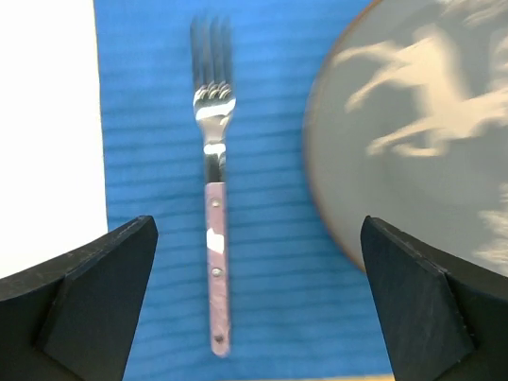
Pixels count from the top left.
Query: Lateral shift needed to align the end effector with the placemat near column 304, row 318, in inches?
Result: Around 1.3 inches to the right.
Query: In 3D, how far are the fingertips from the grey reindeer plate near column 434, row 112, in inches?
Result: Around 6.7 inches, I'd say.
Query: What is the separation between the fingertips and the fork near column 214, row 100, in inches?
Result: About 5.0 inches from the fork.
Query: What's the distance to the placemat from the camera position, in inches?
Result: Looks like 10.1 inches.
